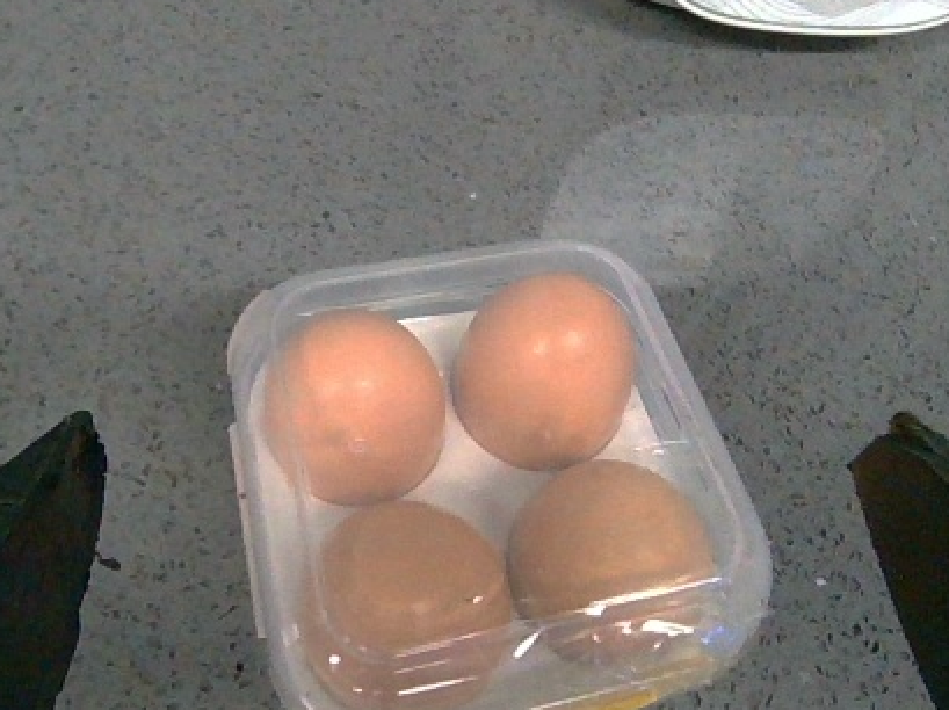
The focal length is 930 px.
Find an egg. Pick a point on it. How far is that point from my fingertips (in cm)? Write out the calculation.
Where the fingertips would meet: at (478, 448), depth ≈ 10.2 cm
Egg: at (546, 360), depth ≈ 20.6 cm
Ahead = object depth - fingertip depth = 20.6 - 10.2 = 10.4 cm
Right of the fingertips ≈ 2.4 cm
Down from the fingertips ≈ 0.3 cm
Straight-line distance = √(ahead² + right² + down²) = √(10.4² + 2.4² + 0.3²) = 10.7 cm
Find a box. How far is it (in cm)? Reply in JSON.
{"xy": [685, 627], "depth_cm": 17.2}
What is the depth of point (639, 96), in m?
0.358
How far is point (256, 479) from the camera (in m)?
0.191
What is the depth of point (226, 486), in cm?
23.8
